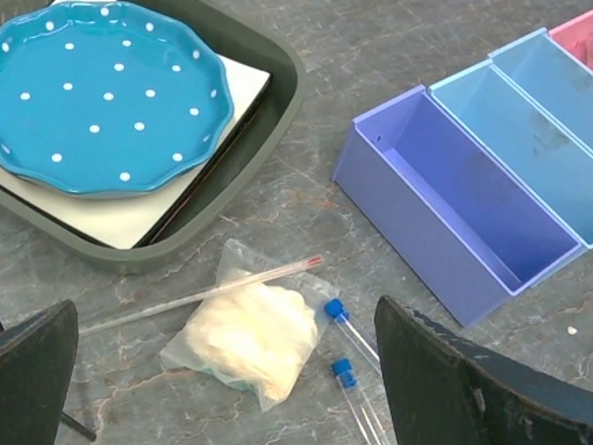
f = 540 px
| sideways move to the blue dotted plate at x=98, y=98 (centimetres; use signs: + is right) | -10 |
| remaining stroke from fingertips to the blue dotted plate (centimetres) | 27 |
